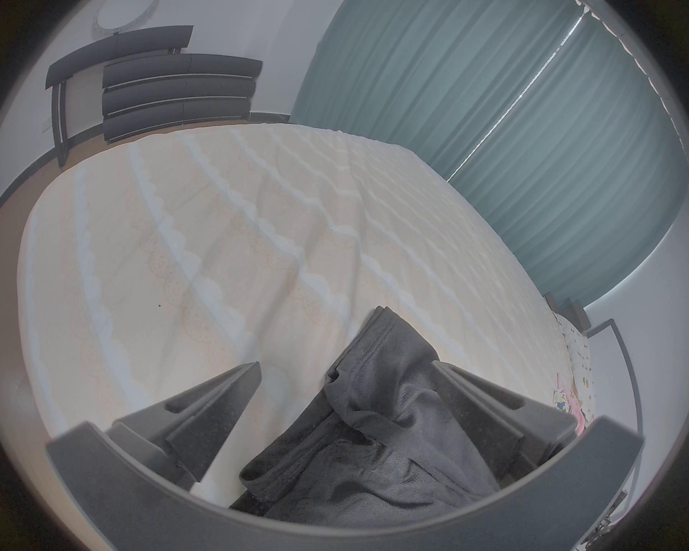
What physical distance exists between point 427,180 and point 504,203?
937 millimetres

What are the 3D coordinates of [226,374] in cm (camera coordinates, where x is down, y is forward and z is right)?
(4.5, 7.1, -5.4)

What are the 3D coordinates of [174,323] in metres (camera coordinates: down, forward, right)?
(0.031, 0.091, -0.108)

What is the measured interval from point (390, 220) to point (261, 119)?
1.97m

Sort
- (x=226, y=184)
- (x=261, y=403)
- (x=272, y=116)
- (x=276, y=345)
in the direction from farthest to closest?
(x=272, y=116) → (x=226, y=184) → (x=276, y=345) → (x=261, y=403)

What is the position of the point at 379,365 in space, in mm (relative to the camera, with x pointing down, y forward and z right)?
(69, 134, 28)

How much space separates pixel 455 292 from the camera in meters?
0.26

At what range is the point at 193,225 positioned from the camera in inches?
5.23

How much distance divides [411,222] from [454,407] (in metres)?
0.31

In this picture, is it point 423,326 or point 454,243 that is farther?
point 454,243

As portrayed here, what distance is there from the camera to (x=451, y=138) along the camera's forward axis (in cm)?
102.2

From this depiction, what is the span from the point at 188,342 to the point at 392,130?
1725 millimetres

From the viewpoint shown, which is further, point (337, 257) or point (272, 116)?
point (272, 116)

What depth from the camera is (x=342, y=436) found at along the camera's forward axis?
0.298 feet

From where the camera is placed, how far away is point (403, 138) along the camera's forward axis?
1.21 meters

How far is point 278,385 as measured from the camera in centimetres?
10.3

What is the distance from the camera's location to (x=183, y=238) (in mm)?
122

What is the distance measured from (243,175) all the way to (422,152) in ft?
4.86

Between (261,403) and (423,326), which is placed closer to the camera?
(261,403)

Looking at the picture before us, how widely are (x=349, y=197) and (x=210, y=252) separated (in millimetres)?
197

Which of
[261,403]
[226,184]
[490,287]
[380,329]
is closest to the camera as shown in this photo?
[261,403]

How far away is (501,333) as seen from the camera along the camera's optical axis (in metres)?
0.28

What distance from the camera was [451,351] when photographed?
188mm
